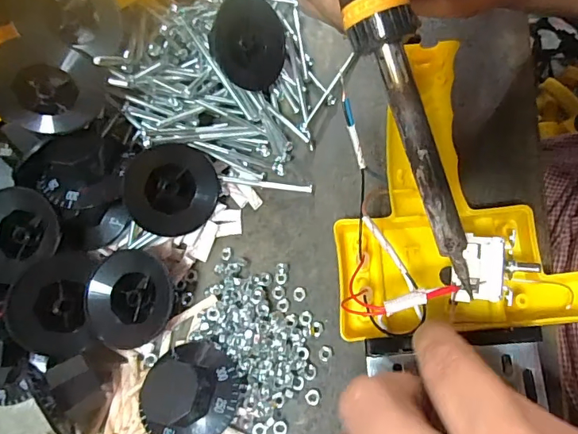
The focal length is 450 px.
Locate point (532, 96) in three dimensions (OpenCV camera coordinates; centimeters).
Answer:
(14.9, -7.4, 26.3)

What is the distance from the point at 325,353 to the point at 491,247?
0.099 metres

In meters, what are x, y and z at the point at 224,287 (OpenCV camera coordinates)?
(-0.034, 0.038, 0.250)

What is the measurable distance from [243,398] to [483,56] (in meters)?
0.245

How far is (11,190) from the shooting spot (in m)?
0.256

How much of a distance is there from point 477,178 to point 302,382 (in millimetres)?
150

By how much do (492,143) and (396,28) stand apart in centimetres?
13.4

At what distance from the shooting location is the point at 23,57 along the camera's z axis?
23.6 cm

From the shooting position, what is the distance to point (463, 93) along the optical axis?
0.894 feet

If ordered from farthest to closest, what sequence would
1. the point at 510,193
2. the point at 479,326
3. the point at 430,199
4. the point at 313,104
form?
the point at 313,104, the point at 510,193, the point at 479,326, the point at 430,199

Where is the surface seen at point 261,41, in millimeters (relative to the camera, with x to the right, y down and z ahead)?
(-15, -101, 267)

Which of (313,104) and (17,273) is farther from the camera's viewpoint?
(313,104)

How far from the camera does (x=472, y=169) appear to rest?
25.6 cm

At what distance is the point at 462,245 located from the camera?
0.573ft

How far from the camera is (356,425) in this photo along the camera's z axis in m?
0.134

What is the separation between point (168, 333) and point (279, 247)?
0.242ft

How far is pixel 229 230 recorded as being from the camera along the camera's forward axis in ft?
0.870

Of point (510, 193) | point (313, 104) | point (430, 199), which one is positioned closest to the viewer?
point (430, 199)

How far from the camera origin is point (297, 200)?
265mm

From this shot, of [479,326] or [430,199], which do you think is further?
[479,326]

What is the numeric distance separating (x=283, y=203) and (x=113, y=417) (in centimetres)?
14.0

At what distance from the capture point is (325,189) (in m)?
0.265
